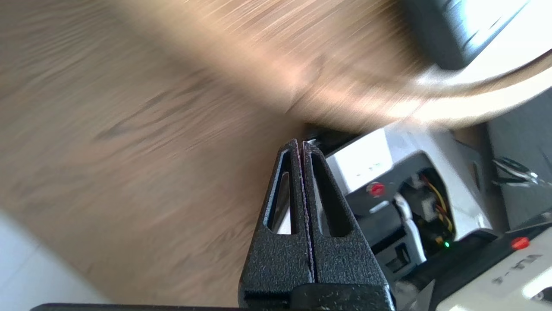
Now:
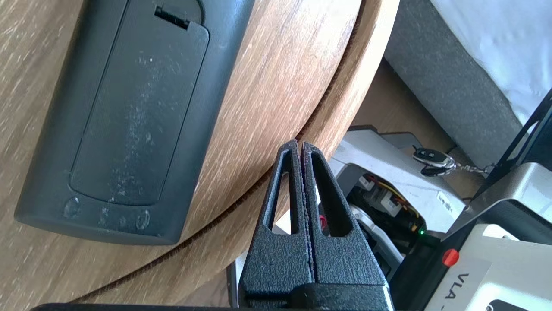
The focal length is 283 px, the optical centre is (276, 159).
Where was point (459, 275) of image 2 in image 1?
[530, 255]
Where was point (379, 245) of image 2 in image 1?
[408, 238]
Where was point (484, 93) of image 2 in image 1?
out of view
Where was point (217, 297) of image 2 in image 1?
[237, 226]
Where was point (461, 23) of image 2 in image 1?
out of view
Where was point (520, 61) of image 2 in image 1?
out of view
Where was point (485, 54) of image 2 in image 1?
out of view
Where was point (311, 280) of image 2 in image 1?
on the gripper
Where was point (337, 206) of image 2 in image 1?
on the gripper
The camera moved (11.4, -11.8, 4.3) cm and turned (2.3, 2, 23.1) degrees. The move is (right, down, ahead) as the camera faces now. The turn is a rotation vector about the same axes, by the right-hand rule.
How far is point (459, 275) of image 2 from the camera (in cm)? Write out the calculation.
Match in image 1: (530, 255)
Lens distortion: small
With the camera's turn undone = (530, 255) rotated by (-2.3, -2, -23.1) degrees = (533, 161)
Shift in y = 161 - 275 = -114 px
Pixels from centre = 161 - 159 = 2 px
Depth = (focal length × move down - pixels from centre × move ahead) / shift = (283 × (-11.8) - 2 × 4.3) / (-114) = (-3339.4 - 8.6) / (-114) = -3348 / (-114) = 29.4 cm
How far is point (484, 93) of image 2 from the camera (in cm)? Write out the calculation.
Match in image 1: out of view, so can't triangulate
Depth ≈ 65.6 cm
